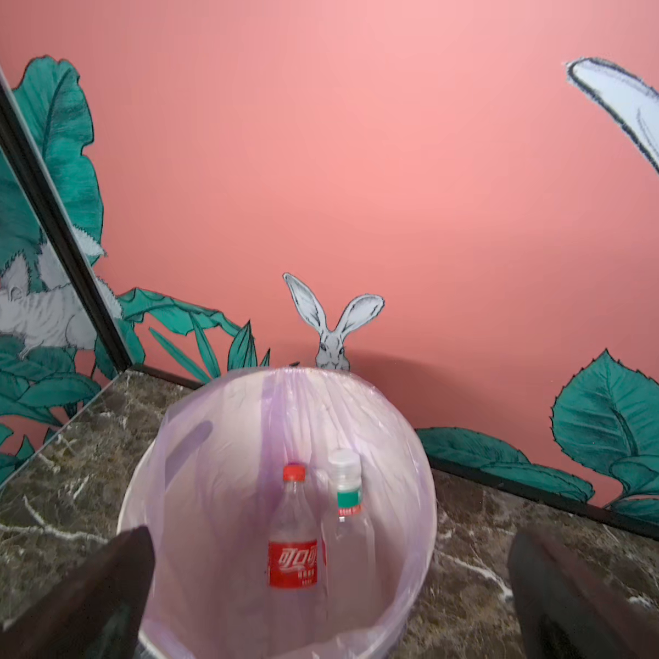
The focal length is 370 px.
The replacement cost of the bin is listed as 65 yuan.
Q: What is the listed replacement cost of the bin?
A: 65 yuan
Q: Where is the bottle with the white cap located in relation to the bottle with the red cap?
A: Next to it, on the right
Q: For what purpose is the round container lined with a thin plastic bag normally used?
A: It is normally used for collecting rubbish.
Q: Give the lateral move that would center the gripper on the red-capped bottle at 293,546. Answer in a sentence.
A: That's 3.7 centimeters left.
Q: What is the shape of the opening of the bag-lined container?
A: The opening is round.
